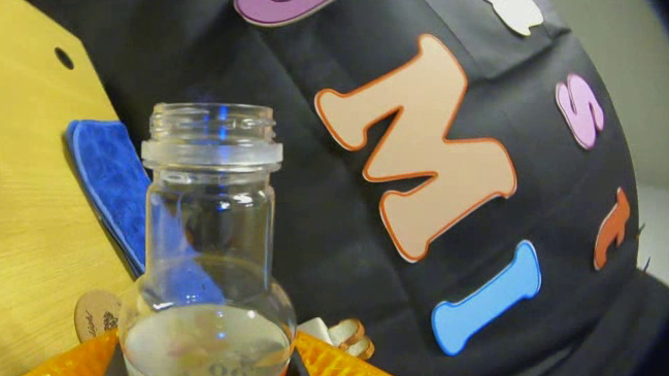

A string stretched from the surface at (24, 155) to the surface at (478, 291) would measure 77.4 cm.
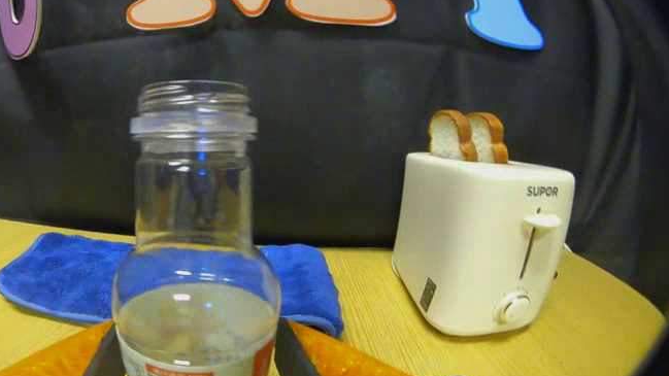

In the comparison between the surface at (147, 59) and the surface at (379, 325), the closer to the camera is the surface at (379, 325).
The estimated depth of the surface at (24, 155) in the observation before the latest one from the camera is 20.7 cm.
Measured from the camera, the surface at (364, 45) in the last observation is 40.2 cm away.
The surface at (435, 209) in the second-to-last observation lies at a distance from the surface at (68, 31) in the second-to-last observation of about 87.2 cm.
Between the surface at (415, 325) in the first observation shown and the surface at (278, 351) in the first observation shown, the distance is 58.2 cm.
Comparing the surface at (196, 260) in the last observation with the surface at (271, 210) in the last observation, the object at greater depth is the surface at (271, 210) in the last observation.
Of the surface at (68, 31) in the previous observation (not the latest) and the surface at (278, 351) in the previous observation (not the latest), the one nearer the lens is the surface at (278, 351) in the previous observation (not the latest).
